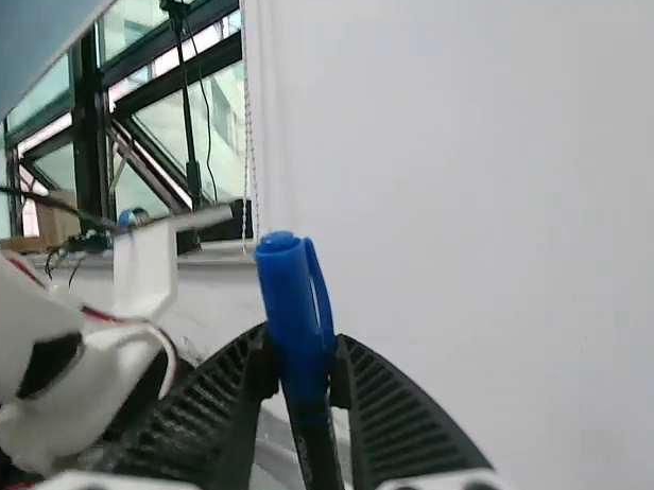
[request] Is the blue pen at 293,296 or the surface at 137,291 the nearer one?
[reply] Pretty sure it's the blue pen at 293,296.
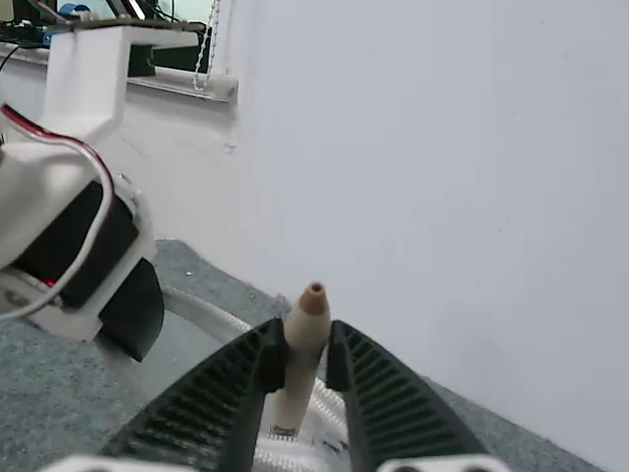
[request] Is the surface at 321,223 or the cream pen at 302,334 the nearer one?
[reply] Pretty sure it's the cream pen at 302,334.
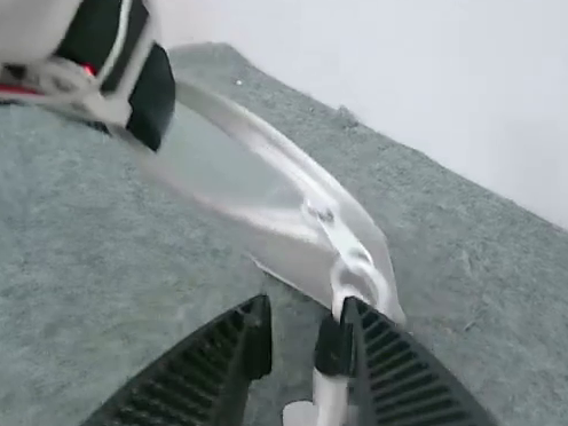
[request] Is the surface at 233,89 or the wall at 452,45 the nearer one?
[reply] Pretty sure it's the wall at 452,45.
